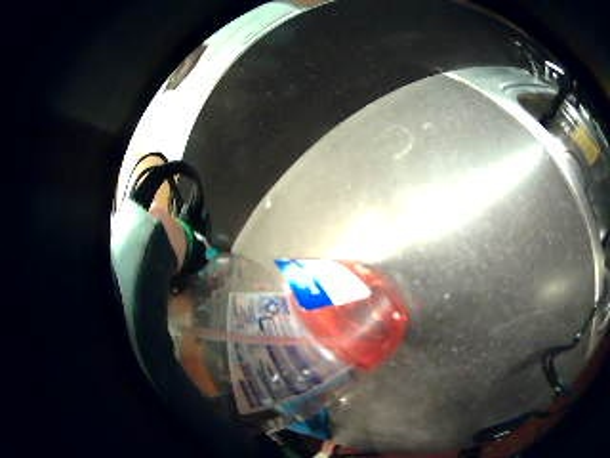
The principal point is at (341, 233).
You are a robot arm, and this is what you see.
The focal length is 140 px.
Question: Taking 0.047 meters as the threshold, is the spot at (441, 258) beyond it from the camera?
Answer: Yes.

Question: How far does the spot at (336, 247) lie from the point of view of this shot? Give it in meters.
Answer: 0.185 meters.

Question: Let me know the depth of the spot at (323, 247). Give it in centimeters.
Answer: 19.9 centimeters.

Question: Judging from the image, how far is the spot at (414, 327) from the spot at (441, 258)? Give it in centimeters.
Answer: 6.9 centimeters.

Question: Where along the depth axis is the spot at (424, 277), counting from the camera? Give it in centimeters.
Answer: 11.8 centimeters.

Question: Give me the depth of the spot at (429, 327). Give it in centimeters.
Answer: 10.3 centimeters.

